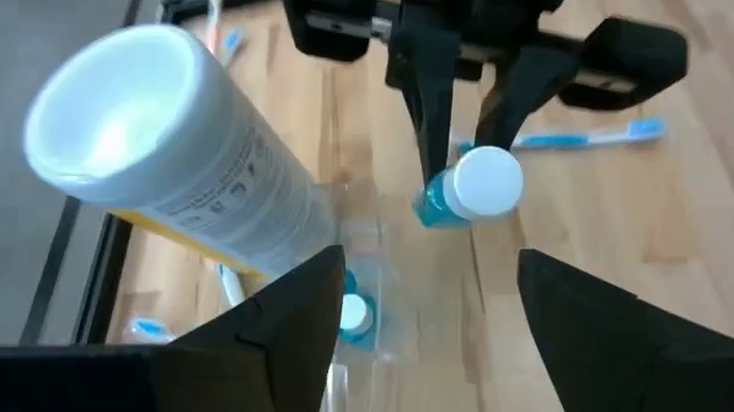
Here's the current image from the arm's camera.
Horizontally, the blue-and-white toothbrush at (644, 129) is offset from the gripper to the right.
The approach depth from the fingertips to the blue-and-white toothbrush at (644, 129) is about 259 mm.
